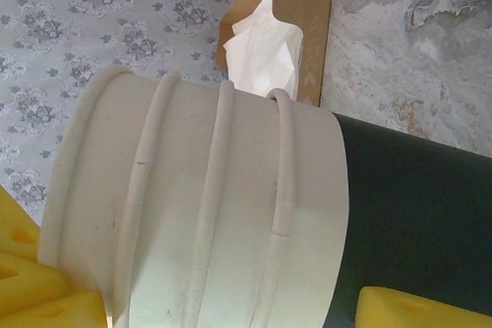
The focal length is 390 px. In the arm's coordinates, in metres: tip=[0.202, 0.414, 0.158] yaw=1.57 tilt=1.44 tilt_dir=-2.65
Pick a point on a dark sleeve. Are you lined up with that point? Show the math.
Dark sleeve: pixel (424, 221)
Spot straight below the gripper: (231, 308)
Gap right in the image ≈ 0.022 m
Gap up in the image ≈ 0.017 m
Image right, in the arm's axes = (cos(yaw), sin(yaw)) = (cos(1.57), sin(1.57)) = (0.001, 1.000)
Image up, in the arm's axes = (-sin(yaw), cos(yaw)) = (-1.000, 0.001)
Move = gap right · image right + gap up · image up = 0.022 · (0.001, 1.000) + 0.017 · (-1.000, 0.001) = (-0.017, 0.022) m
New position = tip + move = (0.202, 0.414) + (-0.017, 0.022) = (0.185, 0.436) m
Distance to move = √((-0.017)² + 0.022²) = 0.028 m
Lined up (within 0.02 m)? 0.028 ≥ 0.02, so no
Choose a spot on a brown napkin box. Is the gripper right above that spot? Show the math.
Brown napkin box: pixel (290, 13)
Spot straight below the gripper: (231, 308)
Gap right in the image ≈ -0.083 m, after correcting for the viewing angle (in raw pixels, the point is right of the landing spot)
Gap up in the image ≈ 0.275 m
Image right, in the arm's axes = (cos(yaw), sin(yaw)) = (cos(1.57), sin(1.57)) = (0.001, 1.000)
Image up, in the arm's axes = (-sin(yaw), cos(yaw)) = (-1.000, 0.001)
Move = gap right · image right + gap up · image up = -0.083 · (0.001, 1.000) + 0.275 · (-1.000, 0.001) = (-0.275, -0.083) m
New position = tip + move = (0.202, 0.414) + (-0.275, -0.083) = (-0.073, 0.331) m
Distance to move = √((-0.275)² + (-0.083)²) = 0.287 m
Lined up (within 0.02 m)? 0.287 ≥ 0.02, so no
